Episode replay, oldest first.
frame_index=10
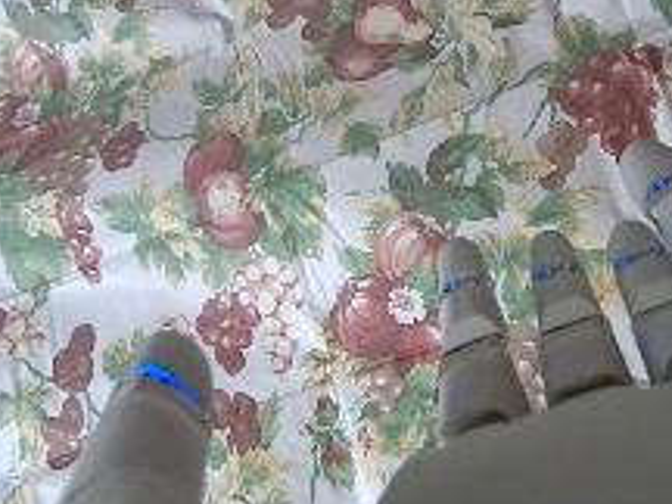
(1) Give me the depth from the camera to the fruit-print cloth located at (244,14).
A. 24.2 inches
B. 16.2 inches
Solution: A.
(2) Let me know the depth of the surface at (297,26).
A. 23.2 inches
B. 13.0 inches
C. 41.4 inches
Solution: A.
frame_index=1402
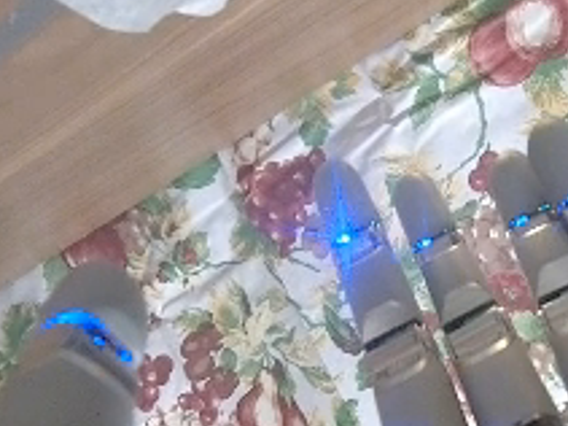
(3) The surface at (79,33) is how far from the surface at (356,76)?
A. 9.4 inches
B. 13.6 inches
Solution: A.
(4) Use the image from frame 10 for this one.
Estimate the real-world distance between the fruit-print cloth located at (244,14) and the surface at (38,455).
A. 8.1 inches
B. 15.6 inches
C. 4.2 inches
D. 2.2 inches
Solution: B.
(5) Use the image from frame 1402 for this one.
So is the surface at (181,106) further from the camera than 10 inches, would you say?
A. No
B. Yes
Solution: B.
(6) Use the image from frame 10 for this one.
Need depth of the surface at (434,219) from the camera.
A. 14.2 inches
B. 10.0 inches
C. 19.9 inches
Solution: C.
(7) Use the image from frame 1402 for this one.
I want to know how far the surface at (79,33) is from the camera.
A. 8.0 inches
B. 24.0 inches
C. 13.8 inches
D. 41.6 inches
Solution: C.
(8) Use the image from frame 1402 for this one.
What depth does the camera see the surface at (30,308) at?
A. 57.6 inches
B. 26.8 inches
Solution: B.
